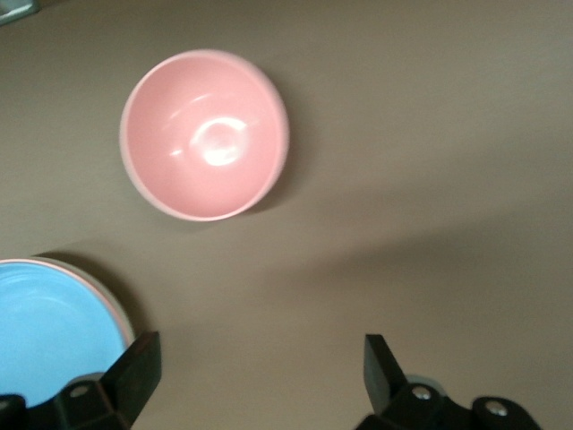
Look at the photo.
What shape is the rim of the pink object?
Round, like a circle

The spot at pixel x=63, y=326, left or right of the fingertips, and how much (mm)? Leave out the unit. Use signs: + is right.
-220

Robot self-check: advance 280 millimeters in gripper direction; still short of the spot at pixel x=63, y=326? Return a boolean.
False

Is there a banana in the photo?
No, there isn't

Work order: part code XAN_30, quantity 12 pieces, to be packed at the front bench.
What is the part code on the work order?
XAN_30

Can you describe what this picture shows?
A pink bowl and a stack of dishes with a blue one on top sit on a greyish-beige surface, with two black gripper fingers at the bottom edge.

